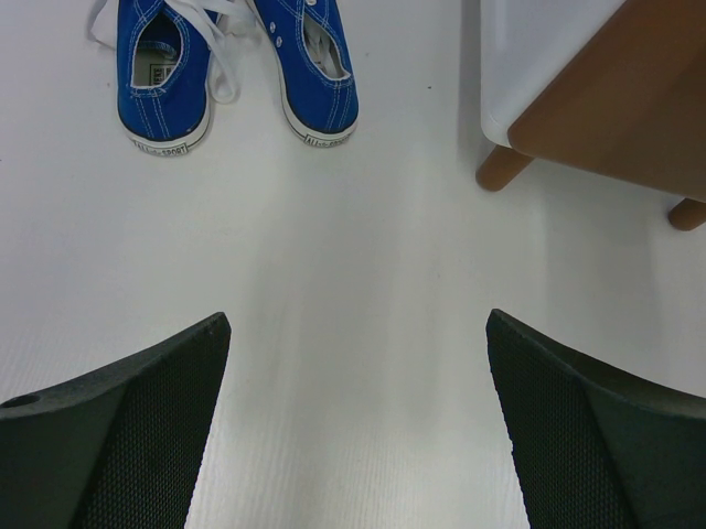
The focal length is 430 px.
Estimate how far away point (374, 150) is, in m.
0.406
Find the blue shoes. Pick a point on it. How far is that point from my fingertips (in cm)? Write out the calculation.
Where the fingertips would meet: at (354, 320), depth ≈ 14.9 cm
Blue shoes: at (320, 76), depth ≈ 32.7 cm
Forward = object depth − fingertip depth = 32.7 − 14.9 = 17.8 cm
Right of the fingertips ≈ -2.8 cm
Down from the fingertips ≈ -16.3 cm
Distance = √(forward² + right² + down²) = √(17.8² + (-2.8)² + (-16.3)²) = 24.3 cm
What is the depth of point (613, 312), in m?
0.421
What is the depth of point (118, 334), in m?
0.309
